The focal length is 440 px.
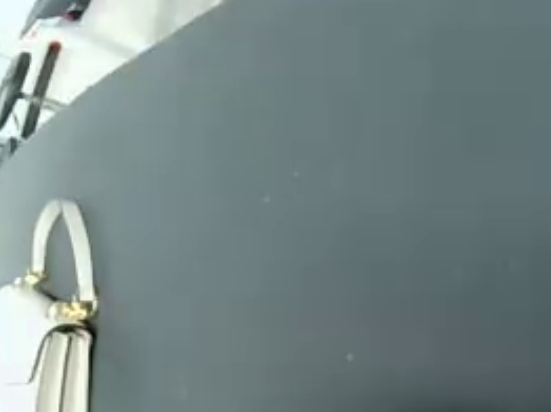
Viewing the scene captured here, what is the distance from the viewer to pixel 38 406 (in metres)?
0.323

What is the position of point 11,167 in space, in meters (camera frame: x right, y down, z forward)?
(-0.471, -0.096, 0.697)

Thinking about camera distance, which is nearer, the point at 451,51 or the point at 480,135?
the point at 480,135

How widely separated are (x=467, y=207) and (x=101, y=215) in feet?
1.070

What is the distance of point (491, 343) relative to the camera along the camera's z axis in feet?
0.533

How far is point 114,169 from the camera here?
1.325ft

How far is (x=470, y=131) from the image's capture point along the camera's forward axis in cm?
19.5

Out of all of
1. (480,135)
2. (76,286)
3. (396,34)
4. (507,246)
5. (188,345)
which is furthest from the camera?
(76,286)

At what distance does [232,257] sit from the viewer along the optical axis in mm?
271

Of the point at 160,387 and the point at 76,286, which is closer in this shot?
the point at 160,387

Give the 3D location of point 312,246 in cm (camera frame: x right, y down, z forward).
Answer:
(1.9, 2.2, 23.4)

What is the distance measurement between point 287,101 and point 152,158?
14.0cm

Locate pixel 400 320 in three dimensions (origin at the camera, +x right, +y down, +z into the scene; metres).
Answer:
(0.057, 0.052, 0.192)

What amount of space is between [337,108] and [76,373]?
0.307m

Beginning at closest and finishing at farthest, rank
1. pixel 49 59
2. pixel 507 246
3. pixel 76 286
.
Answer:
pixel 507 246 → pixel 76 286 → pixel 49 59

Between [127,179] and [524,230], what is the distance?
32.1 cm

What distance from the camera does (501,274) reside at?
0.168 metres

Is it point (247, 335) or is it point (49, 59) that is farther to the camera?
point (49, 59)

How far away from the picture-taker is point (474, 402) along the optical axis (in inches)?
6.27

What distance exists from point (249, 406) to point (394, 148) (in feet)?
0.532

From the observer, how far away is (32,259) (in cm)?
51.3

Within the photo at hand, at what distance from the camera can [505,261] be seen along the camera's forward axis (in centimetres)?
16.9

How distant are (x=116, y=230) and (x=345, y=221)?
0.229 m
